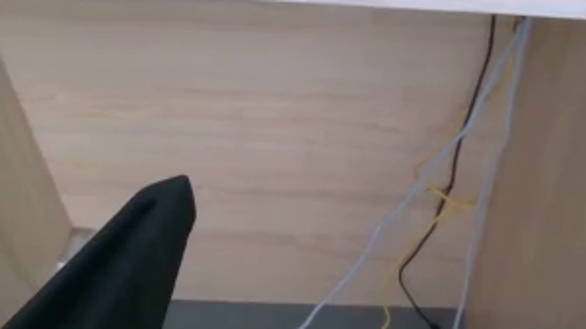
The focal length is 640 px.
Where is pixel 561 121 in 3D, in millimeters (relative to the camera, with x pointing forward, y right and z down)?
(697, 299, -49)

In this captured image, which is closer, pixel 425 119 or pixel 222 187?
pixel 425 119

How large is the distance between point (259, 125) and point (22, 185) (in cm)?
38.5

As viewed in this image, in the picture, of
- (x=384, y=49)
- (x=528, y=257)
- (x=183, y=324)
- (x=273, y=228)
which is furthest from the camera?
(x=183, y=324)

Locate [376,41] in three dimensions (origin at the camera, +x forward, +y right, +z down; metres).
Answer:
(0.941, 0.123, -0.173)

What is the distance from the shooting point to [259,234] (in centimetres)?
124.5

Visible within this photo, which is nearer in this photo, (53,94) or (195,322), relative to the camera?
(53,94)

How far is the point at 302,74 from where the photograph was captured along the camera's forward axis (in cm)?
99.5

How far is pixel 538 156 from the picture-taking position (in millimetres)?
784

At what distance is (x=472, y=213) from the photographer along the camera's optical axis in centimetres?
112.9

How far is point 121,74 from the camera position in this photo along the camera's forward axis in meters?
1.044

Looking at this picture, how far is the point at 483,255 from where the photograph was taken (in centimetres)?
111.6

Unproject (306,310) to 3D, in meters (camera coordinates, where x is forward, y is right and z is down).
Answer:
(1.358, 0.032, 0.306)

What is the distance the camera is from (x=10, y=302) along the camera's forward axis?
107.5 cm

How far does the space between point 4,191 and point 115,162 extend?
6.89 inches

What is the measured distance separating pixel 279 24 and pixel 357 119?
0.193 m

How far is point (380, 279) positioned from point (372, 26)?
56.1 centimetres

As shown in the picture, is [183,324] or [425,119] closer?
[425,119]

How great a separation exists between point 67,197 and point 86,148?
13.5cm

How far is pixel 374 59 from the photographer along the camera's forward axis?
3.141ft

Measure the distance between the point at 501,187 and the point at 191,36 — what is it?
51.1cm

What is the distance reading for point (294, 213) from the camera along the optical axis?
1.195 m

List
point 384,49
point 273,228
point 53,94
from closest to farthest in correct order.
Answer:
1. point 384,49
2. point 53,94
3. point 273,228
